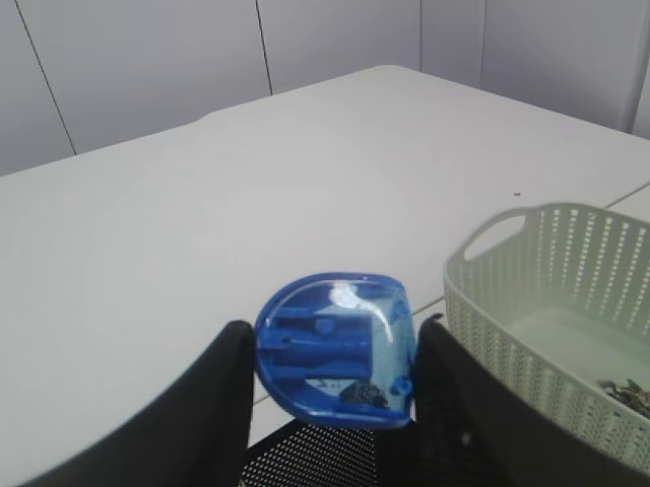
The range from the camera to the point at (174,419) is 78mm.
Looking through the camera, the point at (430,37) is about 1055mm away.
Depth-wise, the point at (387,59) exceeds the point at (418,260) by 616mm.
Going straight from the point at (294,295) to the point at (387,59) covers 1041mm.
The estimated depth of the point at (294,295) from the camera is 131mm.
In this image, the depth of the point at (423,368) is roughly 108mm.
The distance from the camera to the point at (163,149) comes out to 754mm.
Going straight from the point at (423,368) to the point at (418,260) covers 370mm.
